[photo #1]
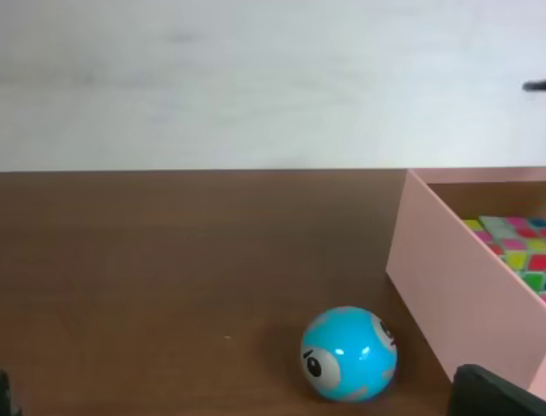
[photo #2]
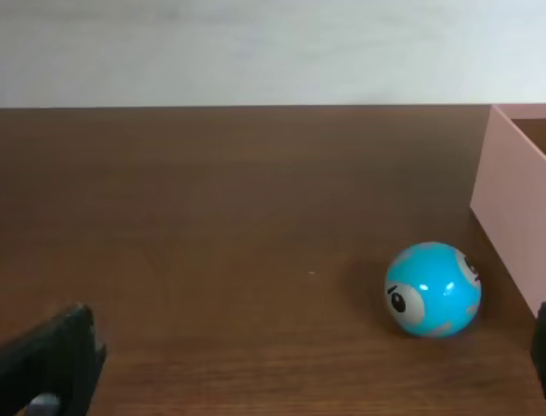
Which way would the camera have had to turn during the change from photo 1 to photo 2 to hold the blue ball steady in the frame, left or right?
Right.
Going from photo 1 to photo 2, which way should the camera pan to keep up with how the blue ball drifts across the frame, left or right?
Right.
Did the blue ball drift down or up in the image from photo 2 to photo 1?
Down.
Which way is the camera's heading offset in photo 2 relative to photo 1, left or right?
Left.
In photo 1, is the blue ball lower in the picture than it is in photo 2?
Yes.
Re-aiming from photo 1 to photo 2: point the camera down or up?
Down.
